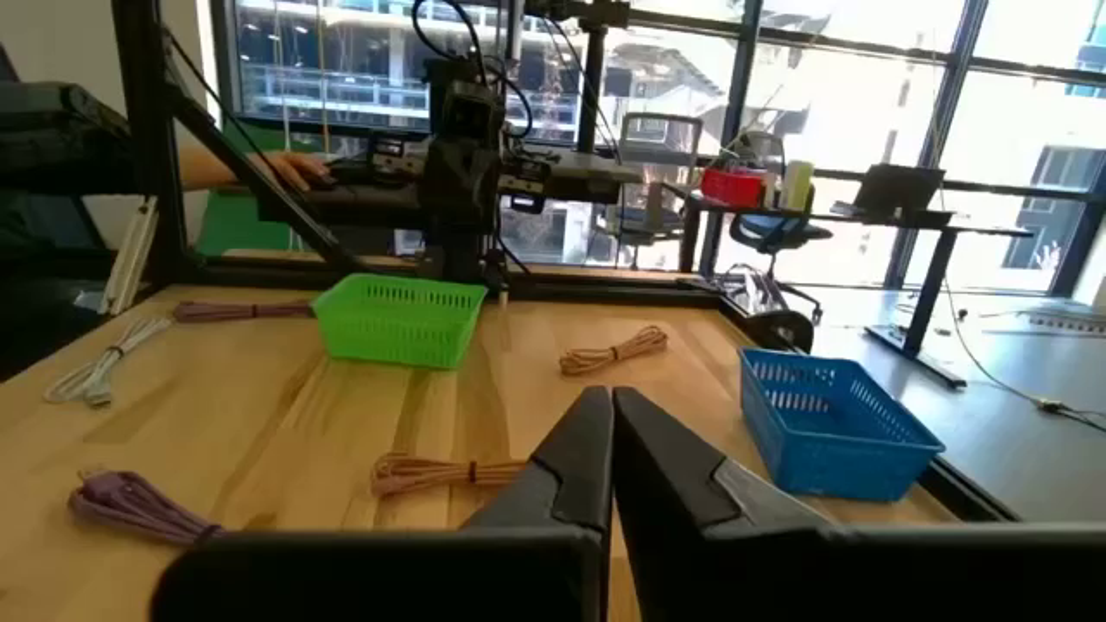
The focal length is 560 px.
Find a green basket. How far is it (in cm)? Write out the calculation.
Position in the image: (393, 320)
Endpoints: (316, 311), (472, 328)
Size in pixels = sqrt((472 - 316)^2 + (328 - 311)^2) = 157 px
Real size ≈ 14.8 cm
Depth = focal length * real size / size in pixels = 560 * 14.8 / 157 = 52.8 cm
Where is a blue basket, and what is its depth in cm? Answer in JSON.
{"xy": [847, 446], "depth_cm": 38.2}
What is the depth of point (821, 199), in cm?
267.9
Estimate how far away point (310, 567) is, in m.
0.035
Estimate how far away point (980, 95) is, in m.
3.663
